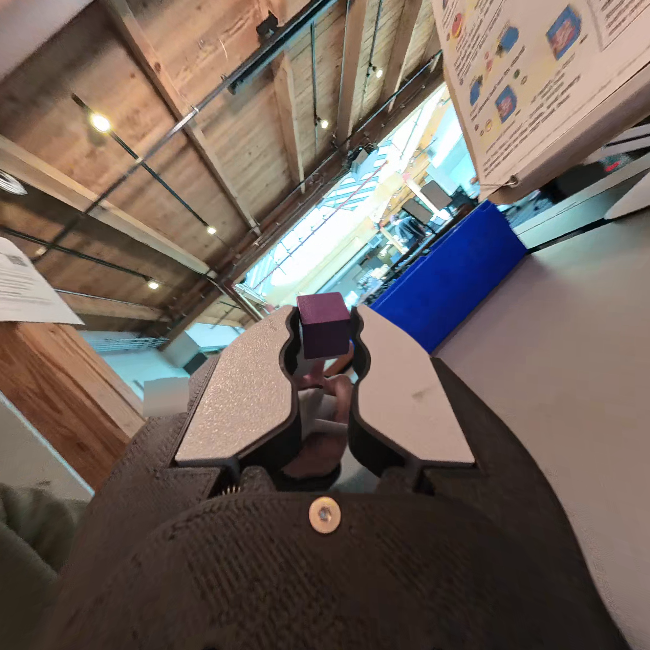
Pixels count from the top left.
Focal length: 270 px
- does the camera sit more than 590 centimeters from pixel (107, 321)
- No
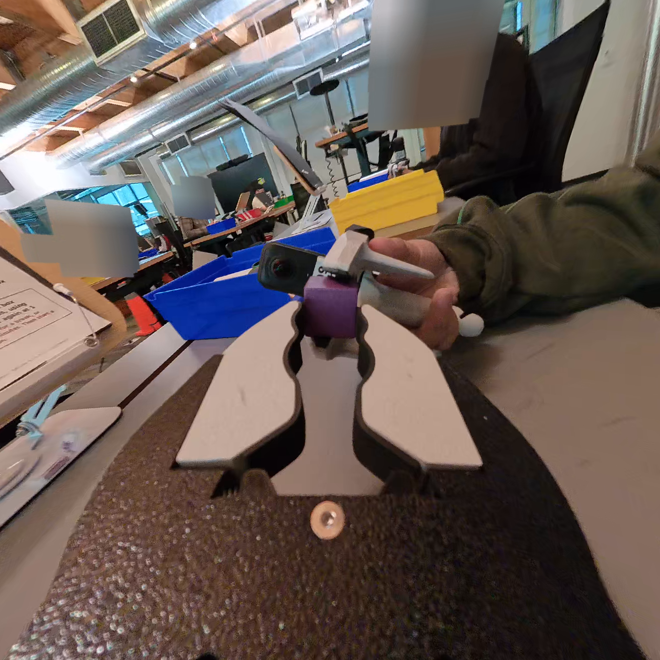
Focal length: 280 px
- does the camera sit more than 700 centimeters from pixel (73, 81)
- No
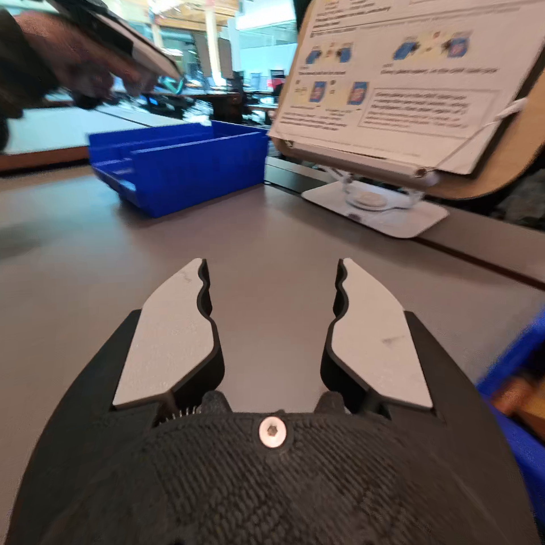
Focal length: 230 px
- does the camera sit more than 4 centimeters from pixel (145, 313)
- Yes
